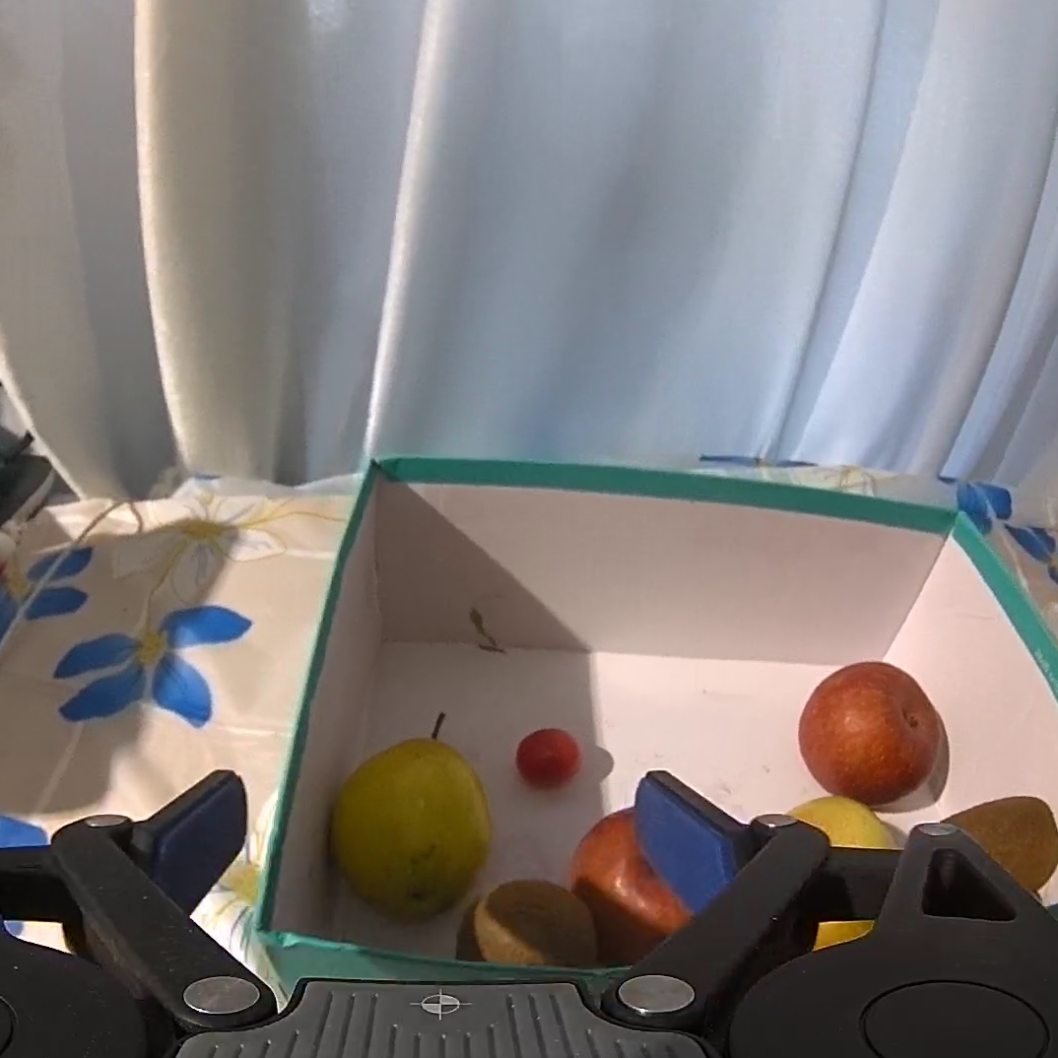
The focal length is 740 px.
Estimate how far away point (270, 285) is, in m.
0.406
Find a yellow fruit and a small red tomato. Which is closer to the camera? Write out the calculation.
Yellow fruit: at (411, 817), depth ≈ 23.6 cm
Small red tomato: at (547, 755), depth ≈ 29.8 cm
Comparison: 23.6 < 29.8
Closer: yellow fruit
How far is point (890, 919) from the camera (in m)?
0.066
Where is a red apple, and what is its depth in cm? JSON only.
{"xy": [870, 733], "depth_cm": 26.6}
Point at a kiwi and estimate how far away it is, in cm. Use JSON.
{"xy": [1018, 830], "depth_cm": 19.7}
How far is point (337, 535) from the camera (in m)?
0.437
